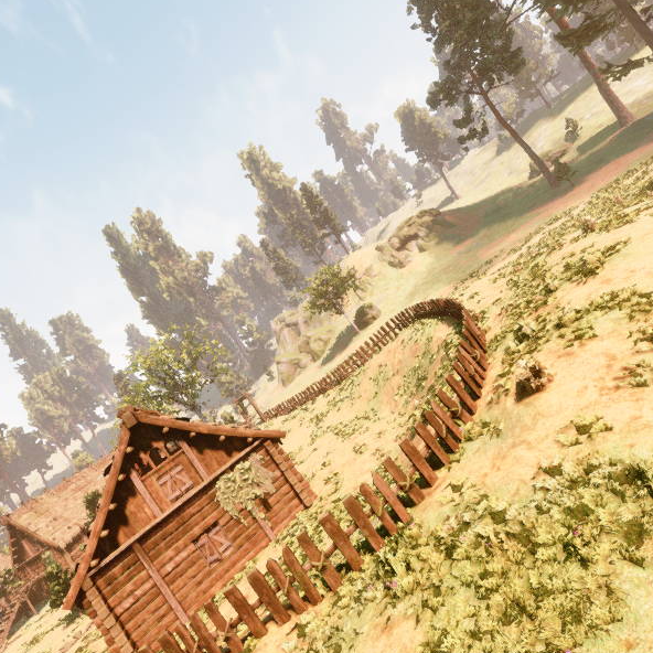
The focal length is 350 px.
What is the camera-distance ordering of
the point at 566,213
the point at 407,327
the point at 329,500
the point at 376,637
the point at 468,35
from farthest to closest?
the point at 468,35 → the point at 566,213 → the point at 407,327 → the point at 329,500 → the point at 376,637

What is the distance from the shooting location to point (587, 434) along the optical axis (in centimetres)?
627

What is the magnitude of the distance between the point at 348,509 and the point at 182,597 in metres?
10.3

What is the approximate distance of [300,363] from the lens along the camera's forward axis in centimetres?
6068

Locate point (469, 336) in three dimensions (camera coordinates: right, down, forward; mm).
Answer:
(4613, 335, 11395)

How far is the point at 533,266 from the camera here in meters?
15.3

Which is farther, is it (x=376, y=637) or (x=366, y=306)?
(x=366, y=306)

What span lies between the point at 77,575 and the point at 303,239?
227ft

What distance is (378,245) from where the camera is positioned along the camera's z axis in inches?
2395

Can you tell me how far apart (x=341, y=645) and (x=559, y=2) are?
50.5m

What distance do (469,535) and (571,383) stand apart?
396cm

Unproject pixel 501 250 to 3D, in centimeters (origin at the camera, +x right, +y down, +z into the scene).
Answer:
(1730, -748, 3481)

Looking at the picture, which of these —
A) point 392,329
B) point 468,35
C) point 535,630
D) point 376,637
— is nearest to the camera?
point 535,630

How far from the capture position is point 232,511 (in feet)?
48.1

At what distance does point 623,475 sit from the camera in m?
5.14

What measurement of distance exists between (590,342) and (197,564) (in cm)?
1530

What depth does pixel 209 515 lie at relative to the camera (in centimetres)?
1443

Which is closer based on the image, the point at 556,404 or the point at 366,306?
the point at 556,404

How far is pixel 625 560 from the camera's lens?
431 cm

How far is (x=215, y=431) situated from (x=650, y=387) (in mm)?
14096

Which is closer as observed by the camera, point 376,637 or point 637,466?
point 637,466

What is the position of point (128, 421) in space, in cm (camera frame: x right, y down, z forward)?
(-773, 372, 1383)

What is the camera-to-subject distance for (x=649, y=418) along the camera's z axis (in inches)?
225
